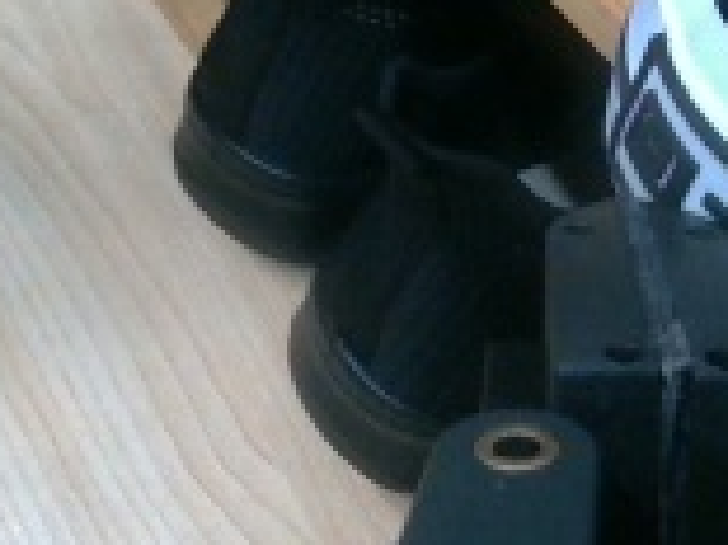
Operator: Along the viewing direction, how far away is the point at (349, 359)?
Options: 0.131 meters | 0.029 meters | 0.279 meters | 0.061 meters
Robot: 0.279 meters
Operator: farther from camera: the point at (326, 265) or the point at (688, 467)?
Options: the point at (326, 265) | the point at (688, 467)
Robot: the point at (326, 265)
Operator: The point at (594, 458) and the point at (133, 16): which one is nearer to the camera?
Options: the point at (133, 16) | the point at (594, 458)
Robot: the point at (594, 458)
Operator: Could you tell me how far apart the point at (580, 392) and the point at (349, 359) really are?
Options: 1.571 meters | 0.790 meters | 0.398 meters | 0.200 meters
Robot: 0.200 meters
